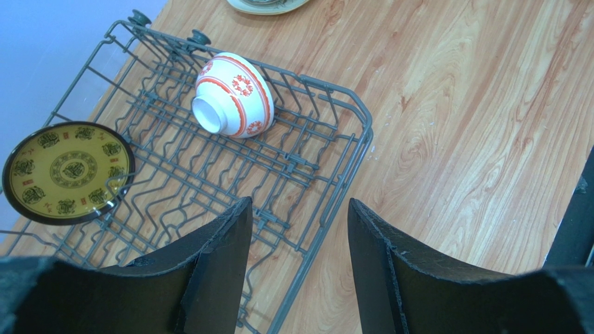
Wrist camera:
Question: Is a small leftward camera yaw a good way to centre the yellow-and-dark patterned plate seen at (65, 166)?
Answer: yes

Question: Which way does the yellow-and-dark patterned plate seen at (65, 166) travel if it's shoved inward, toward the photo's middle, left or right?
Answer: right

